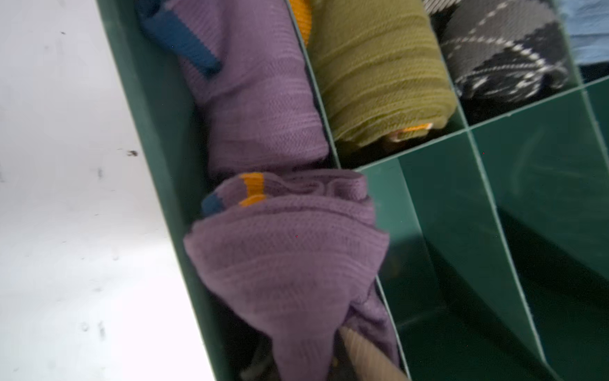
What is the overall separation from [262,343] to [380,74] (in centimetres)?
9.8

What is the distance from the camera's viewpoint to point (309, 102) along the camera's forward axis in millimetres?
87

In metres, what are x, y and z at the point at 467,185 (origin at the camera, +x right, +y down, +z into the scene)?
(0.079, -0.002, 0.115)

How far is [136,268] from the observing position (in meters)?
0.154

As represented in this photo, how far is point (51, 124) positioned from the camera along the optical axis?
15.0 cm

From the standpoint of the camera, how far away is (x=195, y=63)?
88mm

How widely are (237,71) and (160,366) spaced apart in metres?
0.180

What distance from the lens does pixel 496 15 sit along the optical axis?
100 millimetres

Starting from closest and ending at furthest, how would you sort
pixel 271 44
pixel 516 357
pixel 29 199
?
pixel 271 44 < pixel 516 357 < pixel 29 199

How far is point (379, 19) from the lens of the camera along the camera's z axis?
90 millimetres

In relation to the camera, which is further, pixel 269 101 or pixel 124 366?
pixel 124 366

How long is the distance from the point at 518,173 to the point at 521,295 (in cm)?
8.7

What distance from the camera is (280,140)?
85 millimetres

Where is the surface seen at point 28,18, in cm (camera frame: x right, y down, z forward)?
(-18.7, -10.9, 15.0)

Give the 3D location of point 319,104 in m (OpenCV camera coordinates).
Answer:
(0.006, -0.032, 0.091)

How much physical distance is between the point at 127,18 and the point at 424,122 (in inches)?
4.25

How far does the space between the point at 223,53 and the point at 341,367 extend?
0.340 feet

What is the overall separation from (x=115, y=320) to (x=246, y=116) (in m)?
0.162

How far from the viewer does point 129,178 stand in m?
0.154

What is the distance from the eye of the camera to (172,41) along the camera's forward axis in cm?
8.2

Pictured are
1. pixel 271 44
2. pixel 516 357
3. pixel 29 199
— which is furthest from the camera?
pixel 29 199

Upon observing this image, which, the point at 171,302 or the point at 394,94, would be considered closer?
the point at 394,94

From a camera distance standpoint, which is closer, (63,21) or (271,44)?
(271,44)
